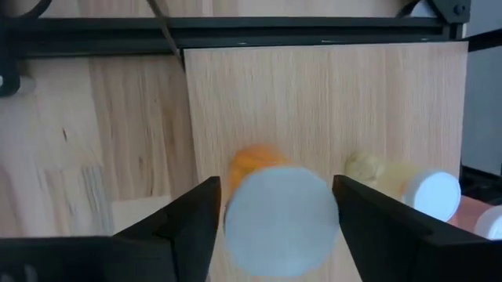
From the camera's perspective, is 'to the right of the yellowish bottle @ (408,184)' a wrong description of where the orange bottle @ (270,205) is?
Yes

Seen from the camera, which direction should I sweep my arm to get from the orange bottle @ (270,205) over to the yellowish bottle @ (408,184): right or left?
Right

